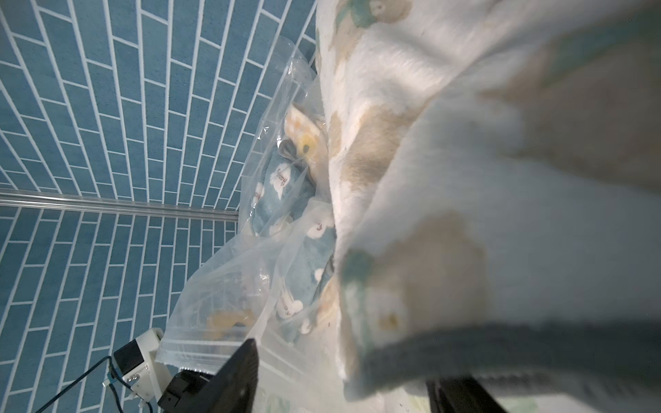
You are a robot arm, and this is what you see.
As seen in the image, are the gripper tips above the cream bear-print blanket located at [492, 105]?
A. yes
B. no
B. no
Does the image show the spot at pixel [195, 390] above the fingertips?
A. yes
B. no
B. no
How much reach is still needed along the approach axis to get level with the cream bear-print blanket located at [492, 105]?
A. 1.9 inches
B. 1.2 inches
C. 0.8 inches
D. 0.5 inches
B. 1.2 inches
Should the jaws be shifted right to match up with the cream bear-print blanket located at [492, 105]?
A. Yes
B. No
A. Yes
